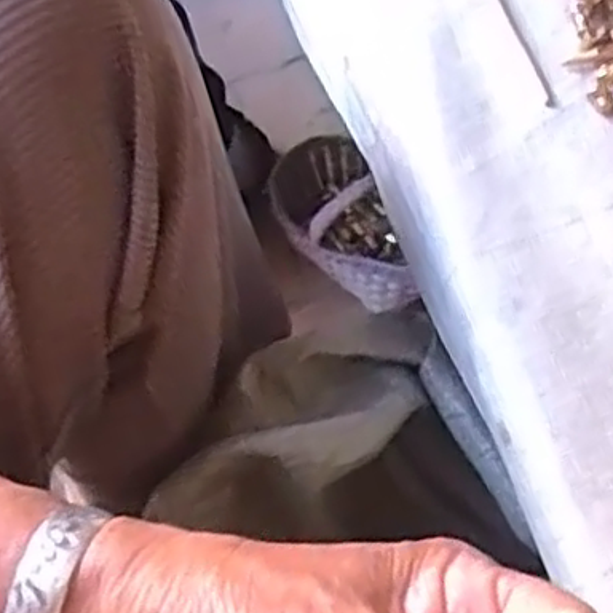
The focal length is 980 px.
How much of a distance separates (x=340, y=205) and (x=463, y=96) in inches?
12.53

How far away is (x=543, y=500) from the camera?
35.4cm

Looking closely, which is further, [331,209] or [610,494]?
[331,209]

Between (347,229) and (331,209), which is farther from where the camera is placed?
(347,229)

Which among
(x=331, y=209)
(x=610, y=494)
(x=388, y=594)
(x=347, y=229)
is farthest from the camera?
(x=347, y=229)

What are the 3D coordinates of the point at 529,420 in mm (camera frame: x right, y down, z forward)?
(85, 43, 365)

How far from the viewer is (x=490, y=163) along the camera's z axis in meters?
0.404

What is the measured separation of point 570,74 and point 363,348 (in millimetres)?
153

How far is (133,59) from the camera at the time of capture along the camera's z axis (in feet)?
1.053

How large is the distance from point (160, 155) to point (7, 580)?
14.6cm

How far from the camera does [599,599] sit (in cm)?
33.4

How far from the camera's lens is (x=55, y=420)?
0.376 m

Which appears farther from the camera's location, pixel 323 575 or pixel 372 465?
pixel 372 465

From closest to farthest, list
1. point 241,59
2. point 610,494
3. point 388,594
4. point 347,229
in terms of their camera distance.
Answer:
1. point 388,594
2. point 610,494
3. point 347,229
4. point 241,59

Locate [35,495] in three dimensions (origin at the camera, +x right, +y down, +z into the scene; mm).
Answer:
(-78, 55, 294)

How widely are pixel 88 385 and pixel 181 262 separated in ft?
0.187

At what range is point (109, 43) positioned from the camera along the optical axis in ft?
1.042

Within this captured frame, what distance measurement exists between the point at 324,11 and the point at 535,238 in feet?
0.533

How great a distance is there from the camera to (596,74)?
0.421 m

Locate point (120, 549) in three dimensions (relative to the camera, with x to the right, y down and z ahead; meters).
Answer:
(-0.052, 0.069, 0.282)

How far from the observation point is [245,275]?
72.2 cm

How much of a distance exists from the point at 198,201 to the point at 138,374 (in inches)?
3.02

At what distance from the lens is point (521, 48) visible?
1.408ft
